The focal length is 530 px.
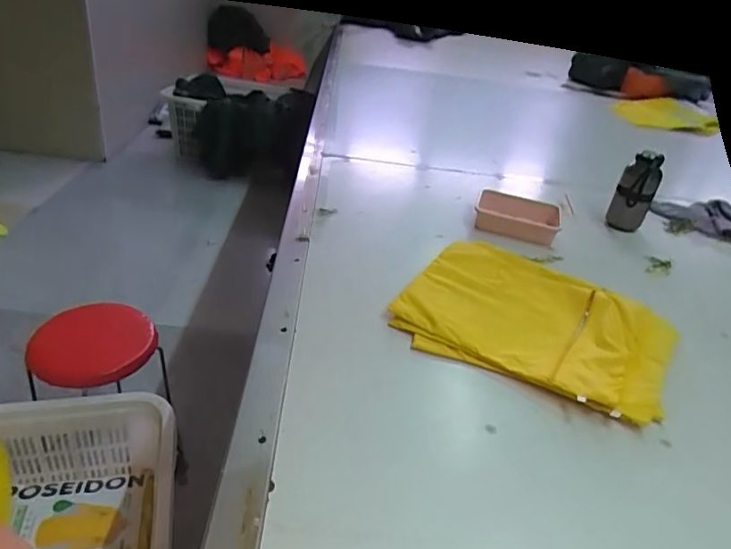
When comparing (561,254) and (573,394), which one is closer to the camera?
(573,394)

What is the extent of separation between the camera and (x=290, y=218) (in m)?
1.029

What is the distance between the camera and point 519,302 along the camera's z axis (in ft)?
2.812

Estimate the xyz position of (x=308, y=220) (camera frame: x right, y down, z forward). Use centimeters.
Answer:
(-10.8, -10.4, 100.9)

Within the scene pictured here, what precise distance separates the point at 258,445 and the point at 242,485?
0.175 ft

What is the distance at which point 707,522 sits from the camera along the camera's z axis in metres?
0.568

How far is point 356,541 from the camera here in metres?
0.503

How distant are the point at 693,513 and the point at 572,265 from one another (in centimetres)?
54.4

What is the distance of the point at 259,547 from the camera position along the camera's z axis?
48.3 centimetres

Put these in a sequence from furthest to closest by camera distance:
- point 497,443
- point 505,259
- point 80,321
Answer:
point 80,321 → point 505,259 → point 497,443

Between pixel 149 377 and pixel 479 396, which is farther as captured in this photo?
pixel 149 377

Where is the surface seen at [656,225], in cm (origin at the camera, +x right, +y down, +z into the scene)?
(67.5, -11.4, 123.1)

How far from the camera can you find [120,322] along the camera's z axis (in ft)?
3.986

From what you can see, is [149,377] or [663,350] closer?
[663,350]

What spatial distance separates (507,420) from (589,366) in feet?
0.581

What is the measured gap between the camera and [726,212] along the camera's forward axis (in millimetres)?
1255

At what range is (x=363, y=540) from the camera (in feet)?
1.655

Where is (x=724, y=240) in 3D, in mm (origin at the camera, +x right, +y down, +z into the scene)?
(824, -78, 1217)

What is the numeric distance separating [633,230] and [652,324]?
17.98 inches

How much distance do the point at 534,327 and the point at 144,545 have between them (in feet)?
2.877

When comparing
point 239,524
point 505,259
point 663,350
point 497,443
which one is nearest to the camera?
point 239,524

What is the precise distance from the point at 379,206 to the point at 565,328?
0.496 m

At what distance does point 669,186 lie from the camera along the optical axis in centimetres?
231.3
